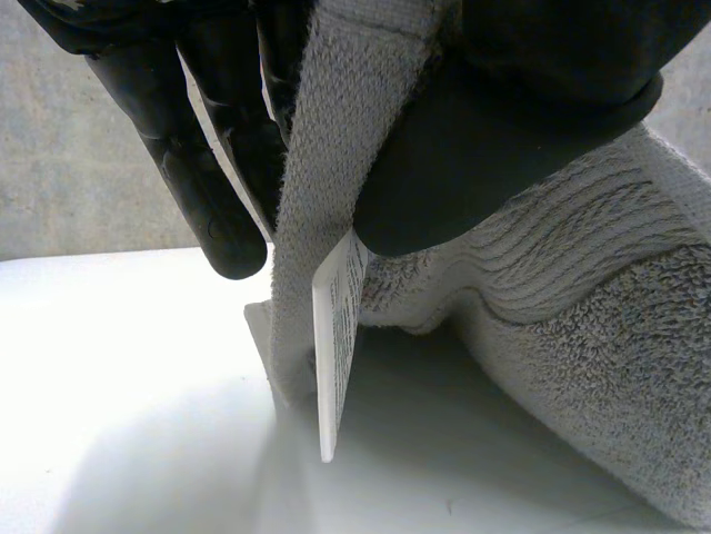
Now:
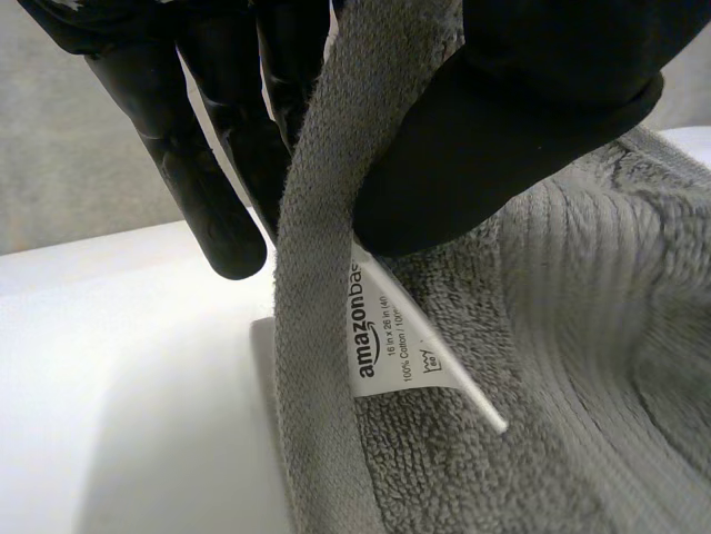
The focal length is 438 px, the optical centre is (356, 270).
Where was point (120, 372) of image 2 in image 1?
[99, 368]
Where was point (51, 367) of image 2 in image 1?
[48, 357]
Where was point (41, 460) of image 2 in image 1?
[21, 424]
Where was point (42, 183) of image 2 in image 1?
[80, 201]
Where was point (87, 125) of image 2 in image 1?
[124, 158]
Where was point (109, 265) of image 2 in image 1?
[119, 278]
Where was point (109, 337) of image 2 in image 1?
[99, 339]
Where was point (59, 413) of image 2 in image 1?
[44, 392]
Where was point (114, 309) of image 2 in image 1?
[111, 317]
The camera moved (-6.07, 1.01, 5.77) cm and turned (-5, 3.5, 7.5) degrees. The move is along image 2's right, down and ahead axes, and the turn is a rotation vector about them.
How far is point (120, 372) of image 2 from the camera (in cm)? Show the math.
Same point in image 1: (99, 368)
Lens distortion: small
With the camera's turn undone = (99, 368) rotated by (5, -3.5, -7.5) degrees = (80, 366)
Disparity in x = 80 − 120 = -40 px
Pixels from centre = 80 − 356 = -276 px
Depth = (focal length × move right − pixels from centre × move ahead) / disparity = (438 × (-6.07) − (-276) × 5.77) / (-40) = (-2658.66 − (-1592.52)) / (-40) = -1066.14 / (-40) = 26.7 cm
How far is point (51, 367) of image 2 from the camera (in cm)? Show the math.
Same point in image 1: (48, 357)
Lens distortion: small
With the camera's turn undone = (48, 357) rotated by (5, -3.5, -7.5) degrees = (24, 363)
Disparity in x = 24 − 51 = -27 px
Pixels from centre = 24 − 356 = -332 px
Depth = (focal length × move right − pixels from centre × move ahead) / disparity = (438 × (-6.07) − (-332) × 5.77) / (-27) = (-2658.66 − (-1915.64)) / (-27) = -743.02 / (-27) = 27.5 cm
